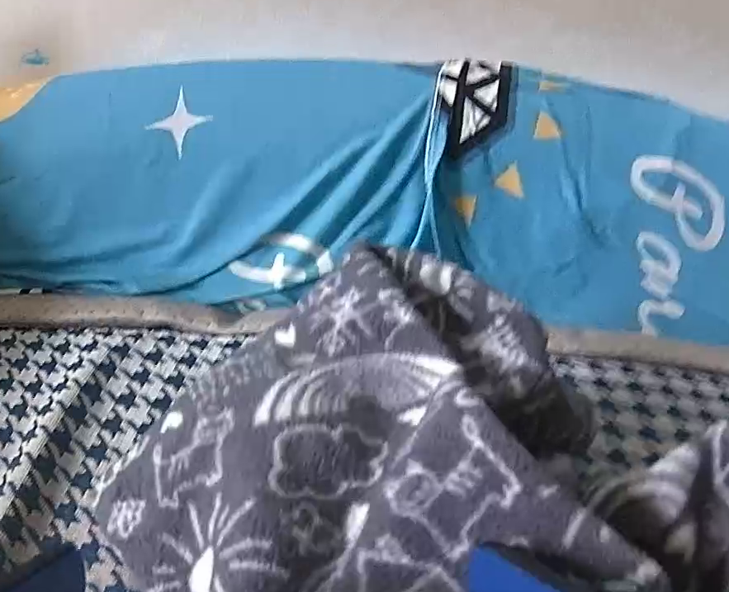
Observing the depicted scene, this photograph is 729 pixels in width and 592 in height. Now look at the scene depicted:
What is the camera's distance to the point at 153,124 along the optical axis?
1.327ft

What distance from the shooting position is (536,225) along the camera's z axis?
397mm

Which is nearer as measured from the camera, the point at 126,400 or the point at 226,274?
the point at 126,400

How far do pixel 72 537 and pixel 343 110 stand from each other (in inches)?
12.05

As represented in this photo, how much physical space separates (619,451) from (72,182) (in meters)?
0.408

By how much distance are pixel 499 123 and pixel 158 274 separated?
0.845ft

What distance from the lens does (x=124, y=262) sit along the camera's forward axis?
16.75 inches

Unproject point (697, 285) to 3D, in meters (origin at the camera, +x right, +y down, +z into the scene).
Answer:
(0.238, -0.017, 0.394)

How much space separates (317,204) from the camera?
40.5 cm

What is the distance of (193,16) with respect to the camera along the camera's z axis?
44.1 centimetres

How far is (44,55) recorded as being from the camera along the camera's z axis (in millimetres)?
457

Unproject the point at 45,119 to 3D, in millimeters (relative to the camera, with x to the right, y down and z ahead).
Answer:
(-234, -144, 409)

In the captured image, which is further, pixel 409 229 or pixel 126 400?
pixel 409 229

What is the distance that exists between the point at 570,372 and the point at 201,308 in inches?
9.87

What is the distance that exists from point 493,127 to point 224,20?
0.222m

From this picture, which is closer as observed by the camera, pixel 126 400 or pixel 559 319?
pixel 126 400

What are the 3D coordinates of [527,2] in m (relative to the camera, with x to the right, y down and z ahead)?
(0.126, -0.224, 0.416)

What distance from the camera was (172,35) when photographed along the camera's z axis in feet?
1.470

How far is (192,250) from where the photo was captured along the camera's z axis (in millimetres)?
419

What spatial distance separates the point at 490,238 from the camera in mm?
401

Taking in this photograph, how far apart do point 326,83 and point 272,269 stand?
0.134 metres
